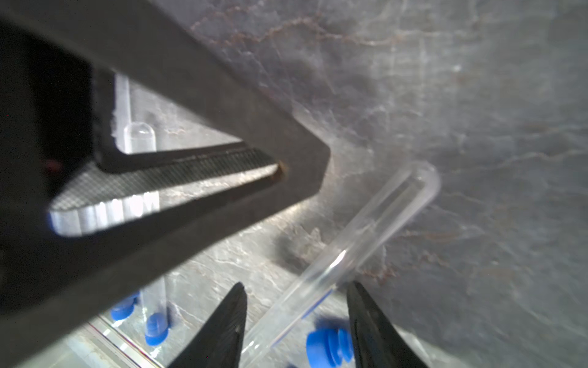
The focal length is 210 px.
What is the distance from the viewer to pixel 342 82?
0.076 meters

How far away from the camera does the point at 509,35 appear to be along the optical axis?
0.058 meters

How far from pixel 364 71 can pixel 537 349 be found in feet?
0.374

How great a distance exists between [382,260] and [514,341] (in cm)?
5.3

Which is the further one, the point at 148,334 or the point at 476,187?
the point at 148,334

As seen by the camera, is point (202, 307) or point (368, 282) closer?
point (368, 282)

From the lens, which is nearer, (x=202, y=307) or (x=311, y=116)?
(x=311, y=116)

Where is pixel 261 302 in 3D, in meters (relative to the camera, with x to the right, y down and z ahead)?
(-0.020, 0.068, 0.123)

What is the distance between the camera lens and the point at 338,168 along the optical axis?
8.5 cm

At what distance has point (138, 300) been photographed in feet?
0.589

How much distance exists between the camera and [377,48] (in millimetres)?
70

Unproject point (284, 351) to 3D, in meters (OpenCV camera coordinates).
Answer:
(-0.007, 0.099, 0.127)

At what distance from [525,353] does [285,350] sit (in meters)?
0.111

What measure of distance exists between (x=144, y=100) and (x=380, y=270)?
0.147m

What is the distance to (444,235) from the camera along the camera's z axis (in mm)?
77

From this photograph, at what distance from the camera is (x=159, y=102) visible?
4.38 inches

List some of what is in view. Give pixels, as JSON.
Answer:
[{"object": "clear round-ended tube", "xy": [365, 229]}]

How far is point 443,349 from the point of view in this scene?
8.9 cm
